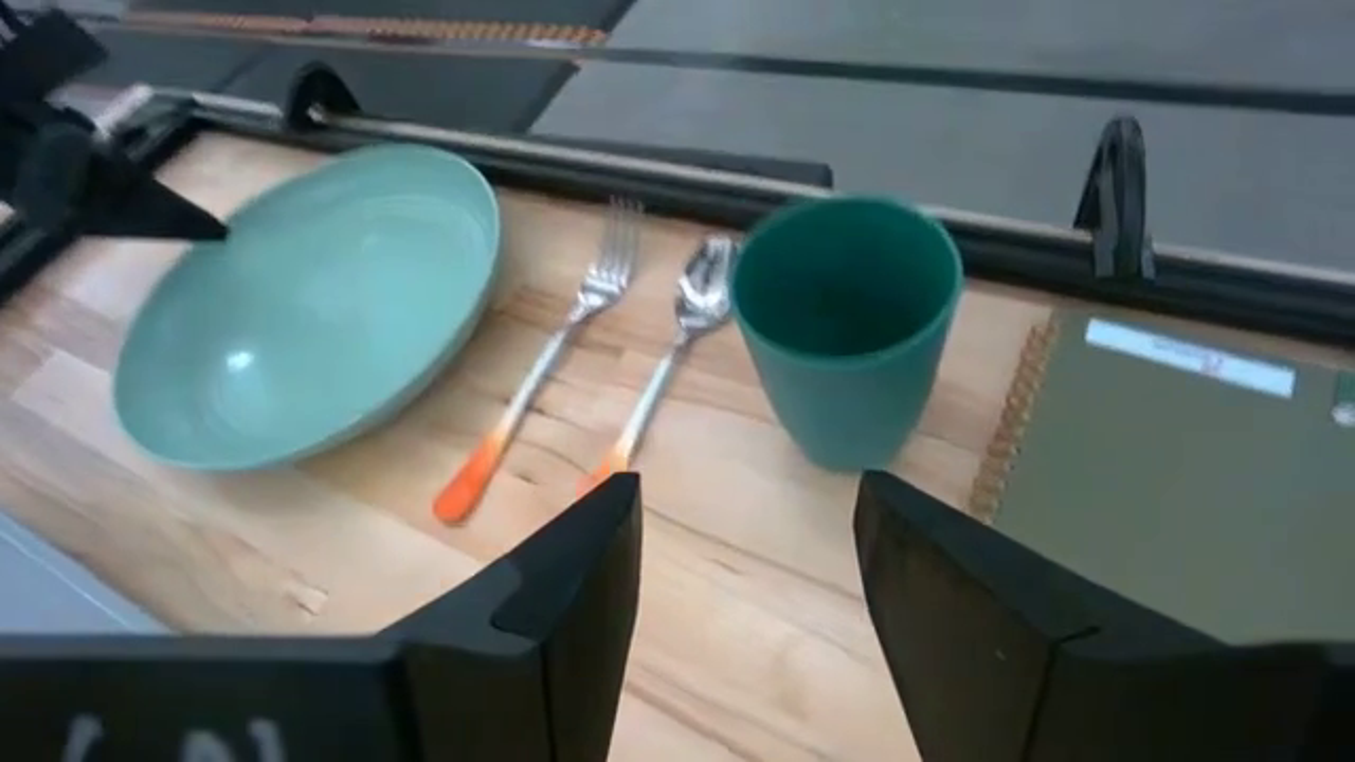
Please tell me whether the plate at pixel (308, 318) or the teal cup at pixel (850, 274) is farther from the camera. The plate.
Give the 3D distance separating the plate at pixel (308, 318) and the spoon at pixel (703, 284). 27.1 cm.
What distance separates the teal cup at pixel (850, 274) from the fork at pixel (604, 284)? 17.2 cm.
